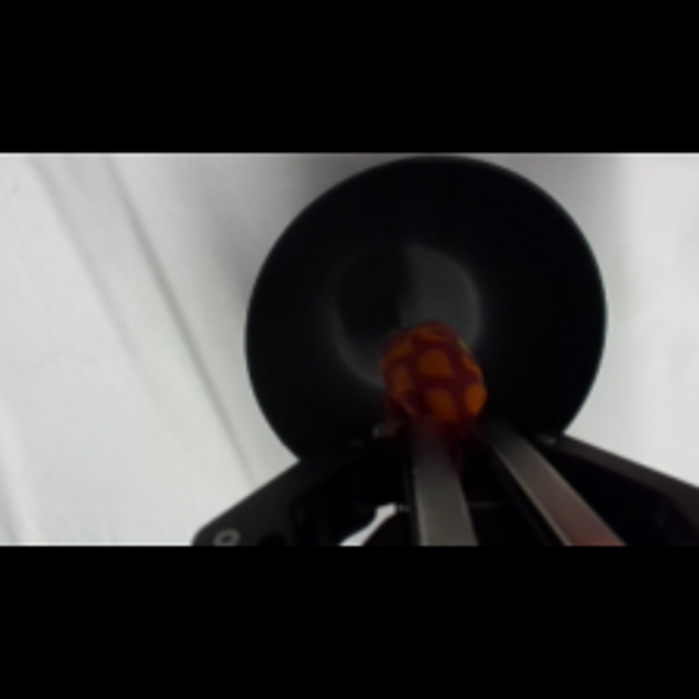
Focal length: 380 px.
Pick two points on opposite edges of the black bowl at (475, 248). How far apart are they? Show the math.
Actual span ≈ 16.9 cm
Edge pixels: (250, 315), (602, 286)
Apparent span = √((602 − 250)² + (315 − 286)²) = 353 px
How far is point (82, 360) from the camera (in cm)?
24.8
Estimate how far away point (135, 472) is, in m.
0.274
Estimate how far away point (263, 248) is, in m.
0.231
